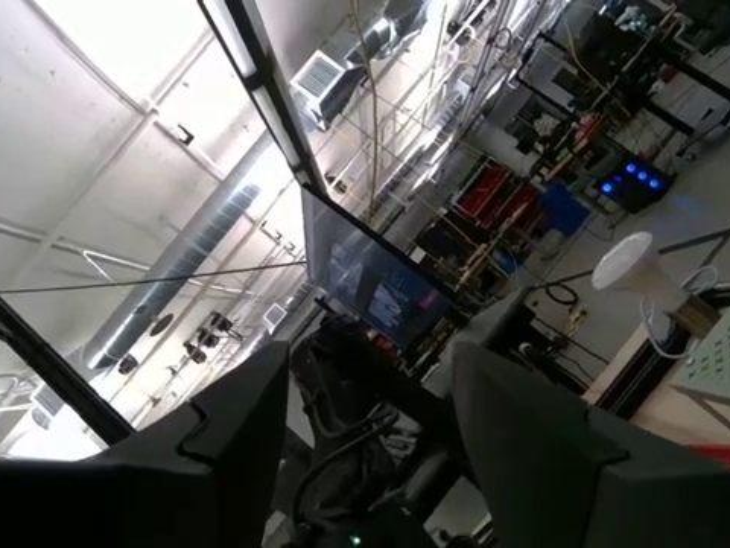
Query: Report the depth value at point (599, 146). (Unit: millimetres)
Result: 4632 millimetres.
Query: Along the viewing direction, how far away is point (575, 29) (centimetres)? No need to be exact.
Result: 442 centimetres.
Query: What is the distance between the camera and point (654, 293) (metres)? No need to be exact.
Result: 0.64 metres.
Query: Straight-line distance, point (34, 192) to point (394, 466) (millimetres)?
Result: 2845 millimetres.
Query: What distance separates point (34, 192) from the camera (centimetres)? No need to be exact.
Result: 255 centimetres.
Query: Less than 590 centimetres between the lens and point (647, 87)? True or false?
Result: True.
